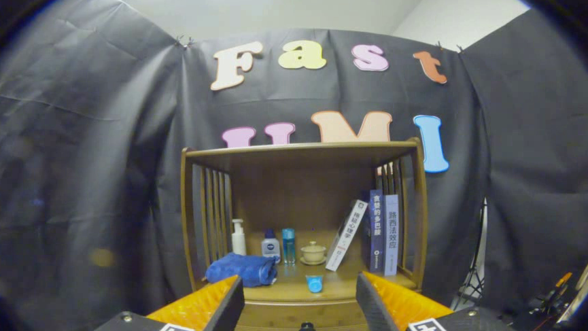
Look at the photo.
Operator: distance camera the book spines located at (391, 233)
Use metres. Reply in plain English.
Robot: It's roughly 0.512 m from the lens.
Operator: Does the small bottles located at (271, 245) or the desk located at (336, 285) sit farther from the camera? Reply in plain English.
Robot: It's the small bottles.
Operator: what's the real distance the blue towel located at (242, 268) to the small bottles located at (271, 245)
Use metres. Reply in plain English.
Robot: About 0.214 m.
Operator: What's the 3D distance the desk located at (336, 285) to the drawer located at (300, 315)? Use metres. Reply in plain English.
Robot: My estimate is 0.138 m.
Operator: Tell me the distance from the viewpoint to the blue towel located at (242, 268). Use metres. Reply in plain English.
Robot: That's 0.489 m.
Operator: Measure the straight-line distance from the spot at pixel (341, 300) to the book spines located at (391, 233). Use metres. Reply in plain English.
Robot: 0.236 m or so.
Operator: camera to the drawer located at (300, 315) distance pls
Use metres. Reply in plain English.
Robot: The drawer located at (300, 315) sits about 0.382 m away.
